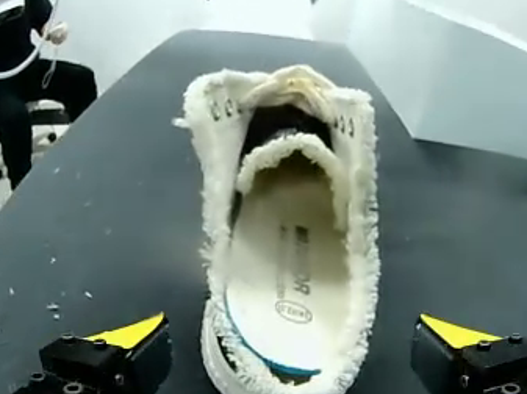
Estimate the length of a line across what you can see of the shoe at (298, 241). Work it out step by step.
Real span ≈ 7.1 cm
Endpoints: (207, 248), (376, 236)
Span in the image = √((376 - 207)² + (248 - 236)²) = 169 px
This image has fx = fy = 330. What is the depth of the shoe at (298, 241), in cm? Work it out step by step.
Depth = focal length · real span / span in the image = 330 · 7.1 / 169 = 13.9 cm
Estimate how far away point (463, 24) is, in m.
0.256
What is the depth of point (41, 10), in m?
0.825
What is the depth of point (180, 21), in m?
1.337
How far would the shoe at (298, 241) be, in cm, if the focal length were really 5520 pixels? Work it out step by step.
Depth = focal length · real span / span in the image = 5520 · 7.1 / 169 = 231.9 cm
